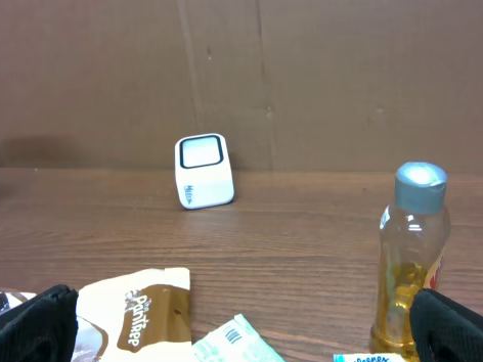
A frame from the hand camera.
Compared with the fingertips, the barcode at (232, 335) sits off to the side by 17 millimetres to the left.
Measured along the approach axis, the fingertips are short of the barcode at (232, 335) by 134 millimetres.
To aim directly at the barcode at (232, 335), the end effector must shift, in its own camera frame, down.
